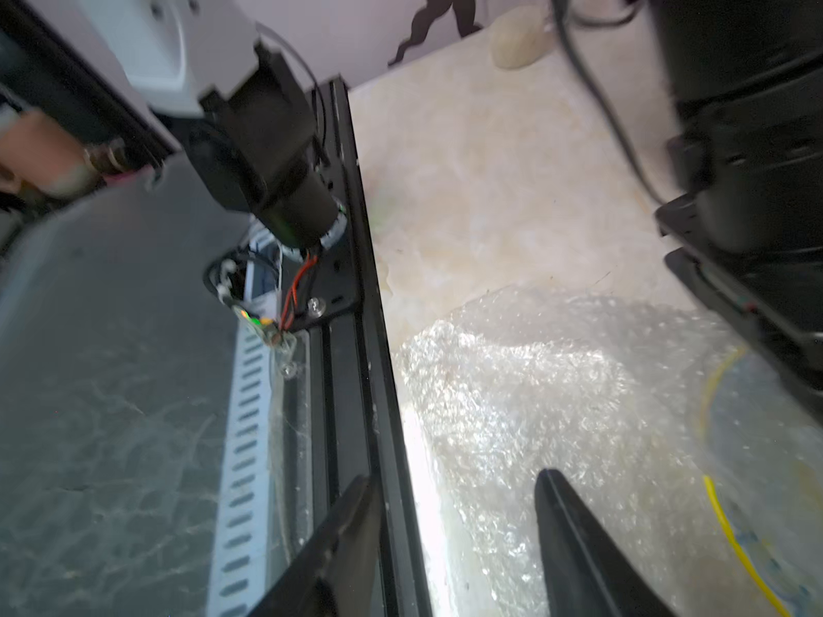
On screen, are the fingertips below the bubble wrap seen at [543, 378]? Yes.
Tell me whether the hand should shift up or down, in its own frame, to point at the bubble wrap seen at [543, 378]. Down.
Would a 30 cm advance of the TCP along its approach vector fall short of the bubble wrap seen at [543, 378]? No.
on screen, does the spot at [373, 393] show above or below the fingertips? Above.
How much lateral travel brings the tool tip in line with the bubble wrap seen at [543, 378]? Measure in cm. Right by 5.5 cm.
